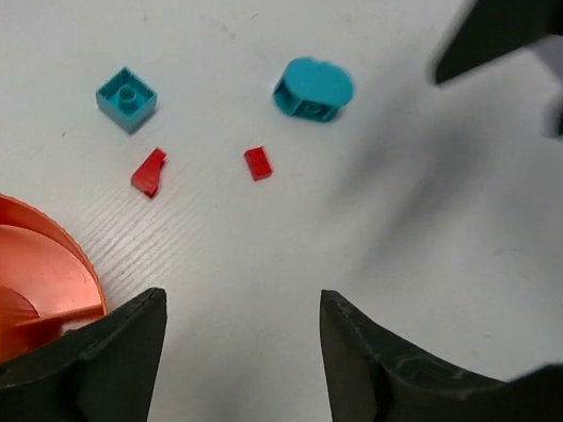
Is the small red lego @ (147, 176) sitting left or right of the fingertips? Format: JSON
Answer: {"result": "left"}
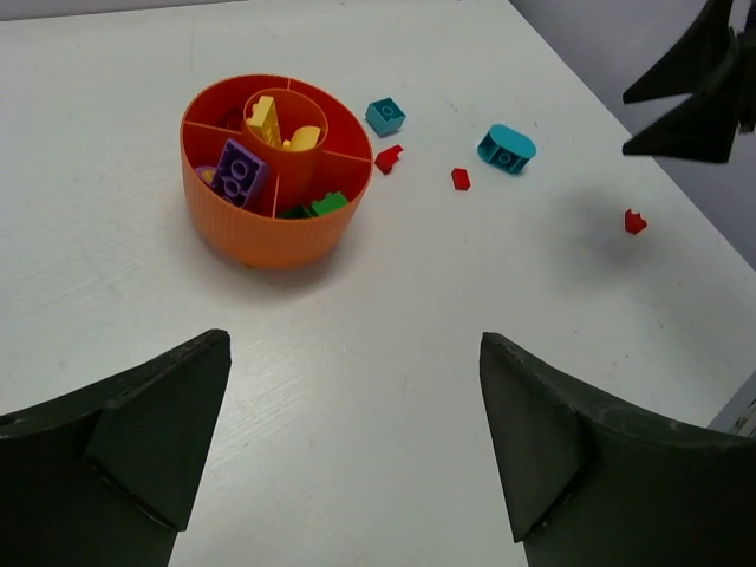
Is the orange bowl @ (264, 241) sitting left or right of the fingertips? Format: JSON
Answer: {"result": "left"}
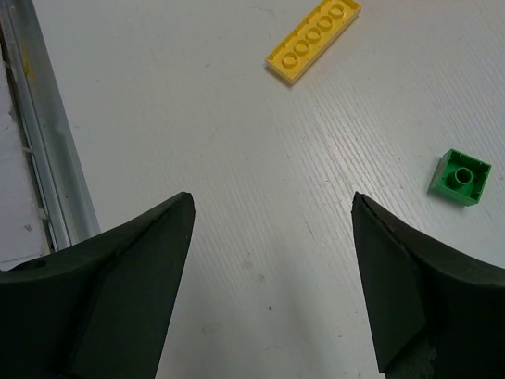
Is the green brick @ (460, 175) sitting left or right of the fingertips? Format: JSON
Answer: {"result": "right"}
